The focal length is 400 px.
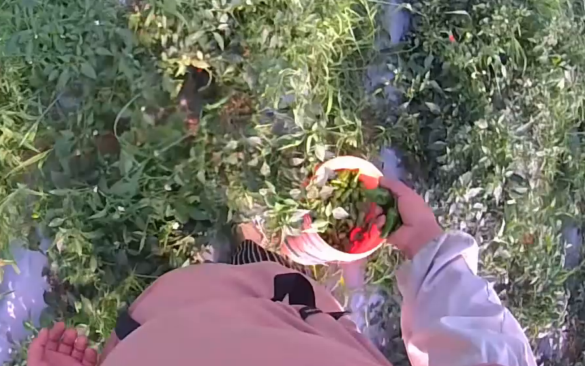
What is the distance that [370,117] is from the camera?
1510mm

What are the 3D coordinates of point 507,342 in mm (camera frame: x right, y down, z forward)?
(208, 141, 309)

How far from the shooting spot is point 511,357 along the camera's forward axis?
297mm

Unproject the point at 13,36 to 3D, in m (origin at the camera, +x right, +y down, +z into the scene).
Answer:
(-0.707, -0.393, 0.805)

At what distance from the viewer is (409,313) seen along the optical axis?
1.596 ft

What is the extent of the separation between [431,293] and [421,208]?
0.434 ft

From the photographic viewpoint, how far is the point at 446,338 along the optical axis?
0.36 m

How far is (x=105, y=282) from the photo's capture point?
85.4 centimetres

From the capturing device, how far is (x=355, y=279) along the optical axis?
1.42 metres

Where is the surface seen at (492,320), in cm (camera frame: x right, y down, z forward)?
(22.5, 14.4, 37.7)

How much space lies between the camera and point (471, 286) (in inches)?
16.91

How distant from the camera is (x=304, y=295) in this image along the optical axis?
42.8 centimetres

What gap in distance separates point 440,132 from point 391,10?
594mm

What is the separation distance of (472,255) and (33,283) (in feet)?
4.15

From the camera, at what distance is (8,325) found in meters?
1.00
